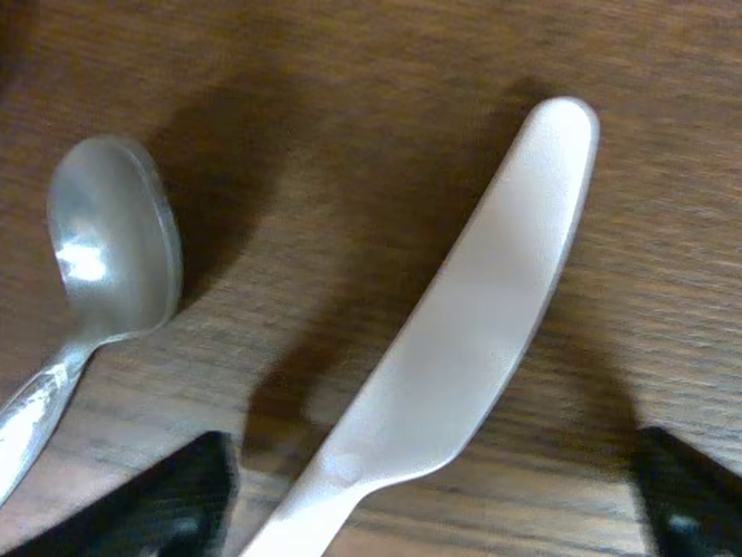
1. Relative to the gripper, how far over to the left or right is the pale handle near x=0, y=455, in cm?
Measured left/right from the fingertips, the pale handle near x=0, y=455 sits 9.0cm left.
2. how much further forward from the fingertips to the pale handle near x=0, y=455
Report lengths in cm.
Projected onto the approach axis, the distance from the fingertips to the pale handle near x=0, y=455 comes to 0.6cm.
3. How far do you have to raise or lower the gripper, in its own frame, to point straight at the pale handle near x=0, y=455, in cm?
In the gripper frame, the vertical correction needed to align with the pale handle near x=0, y=455 is 0.6cm down.
